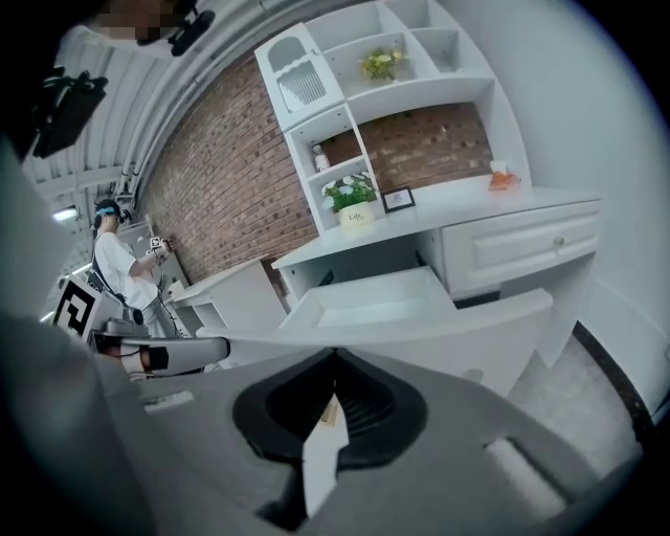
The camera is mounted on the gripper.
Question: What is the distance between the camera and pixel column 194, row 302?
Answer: 76.1 cm

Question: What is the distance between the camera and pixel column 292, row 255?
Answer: 40.8 cm

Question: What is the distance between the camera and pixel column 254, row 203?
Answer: 105.4 cm

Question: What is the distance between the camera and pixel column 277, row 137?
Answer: 83.5 cm

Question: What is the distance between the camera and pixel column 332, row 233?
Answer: 56.0 cm

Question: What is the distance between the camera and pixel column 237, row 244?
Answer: 123.4 cm

